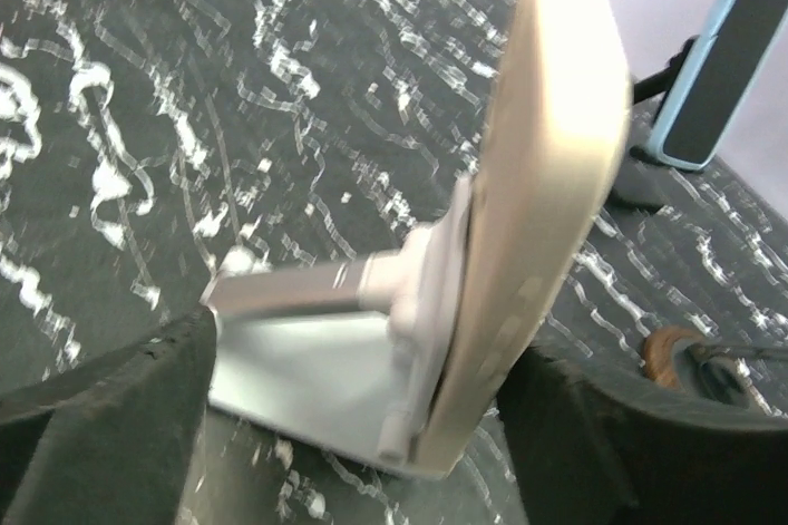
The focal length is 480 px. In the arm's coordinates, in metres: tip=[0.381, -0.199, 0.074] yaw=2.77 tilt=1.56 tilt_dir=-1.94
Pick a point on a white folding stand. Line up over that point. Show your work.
White folding stand: at (371, 346)
Spot straight below the gripper: (350, 319)
Gap right in the picture ≈ 0.028 m
Gap up in the picture ≈ 0.021 m, after correcting for the viewing angle (in raw pixels, the point is below the landing spot)
Picture right, in the arm's axes = (cos(yaw), sin(yaw)) = (cos(2.77), sin(2.77)) = (-0.932, 0.363)
Picture up, in the arm's axes = (-sin(yaw), cos(yaw)) = (-0.363, -0.932)
Move = gap right * picture right + gap up * picture up = 0.028 * (-0.932, 0.363) + 0.021 * (-0.363, -0.932) = (-0.034, -0.009) m
New position = tip + move = (0.381, -0.199) + (-0.034, -0.009) = (0.347, -0.208) m
Length of the move = sqrt((-0.034)^2 + (-0.009)^2) = 0.035 m
Lined up to begin with (within 0.02 m)? 0.035 >= 0.02, so no
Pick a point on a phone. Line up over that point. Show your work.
Phone: at (722, 62)
Spot straight below the gripper: (350, 319)
Gap right in the picture ≈ 0.274 m
Gap up in the picture ≈ 0.261 m
Picture right, in the arm's axes = (cos(yaw), sin(yaw)) = (cos(2.77), sin(2.77)) = (-0.932, 0.363)
Picture up, in the arm's axes = (-sin(yaw), cos(yaw)) = (-0.363, -0.932)
Move = gap right * picture right + gap up * picture up = 0.274 * (-0.932, 0.363) + 0.261 * (-0.363, -0.932) = (-0.350, -0.144) m
New position = tip + move = (0.381, -0.199) + (-0.350, -0.144) = (0.031, -0.343) m
Length of the move = sqrt((-0.350)^2 + (-0.144)^2) = 0.378 m
Lined up to begin with (within 0.02 m)? 0.378 >= 0.02, so no
